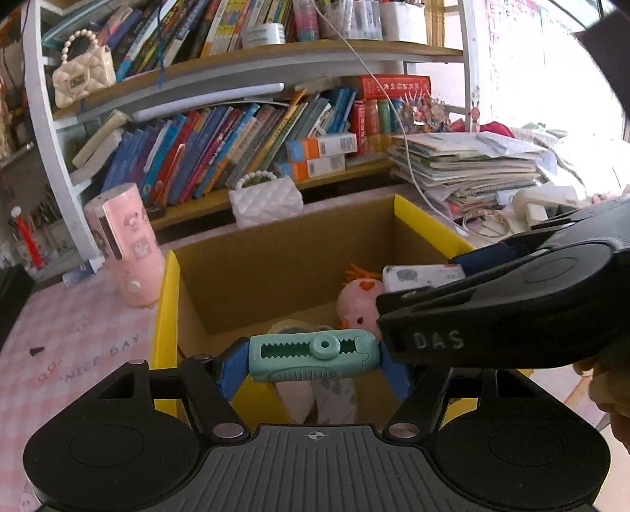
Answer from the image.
What's the straight distance from the green stapler remover at pixel (315, 355) over to the yellow box at pixel (166, 315)? -> approx. 4.9 inches
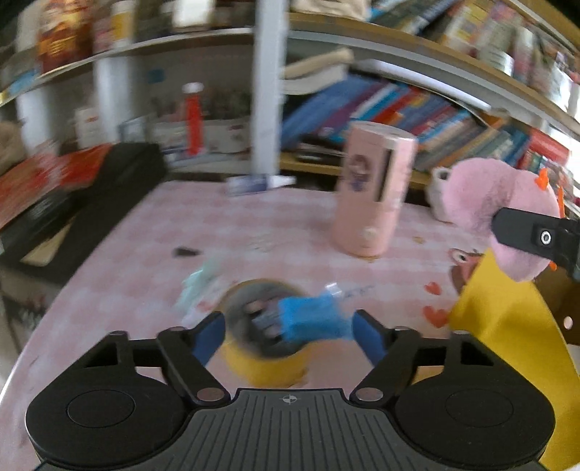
What's the straight distance from the yellow tape roll at pixel (268, 366) over to the point at (208, 161)? -> approx. 20.4 inches
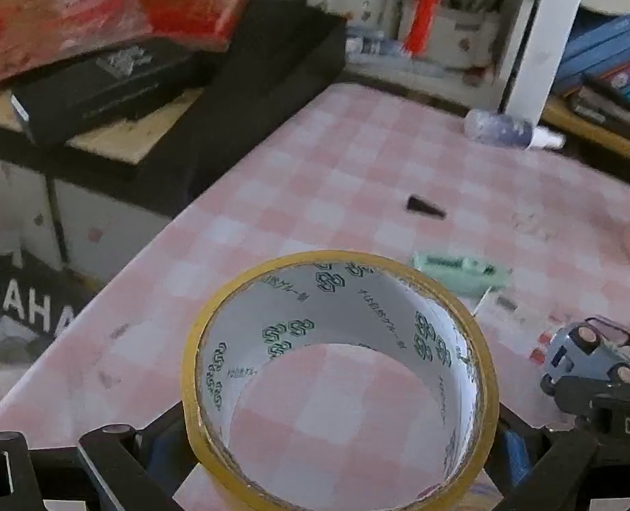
What's the straight distance from the point at (269, 281) over to the point at (426, 142)? -> approx. 15.0 inches
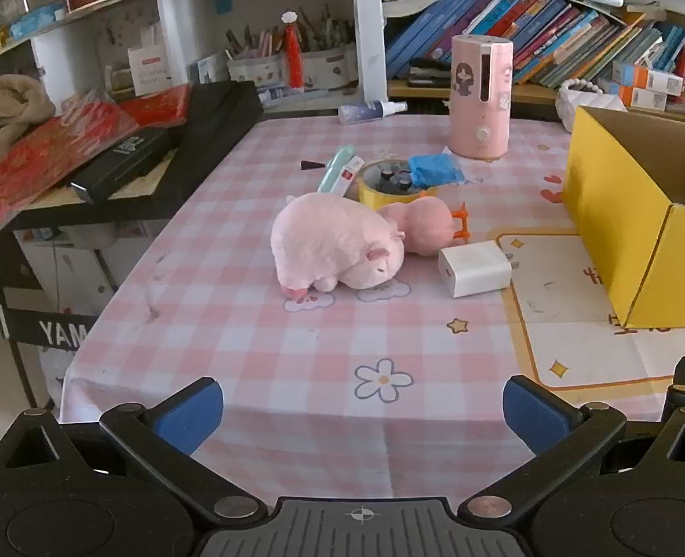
What's the straight distance from the blue packet at pixel (436, 169) over to the yellow tape roll at pixel (392, 186)? -> approx. 2.0 inches
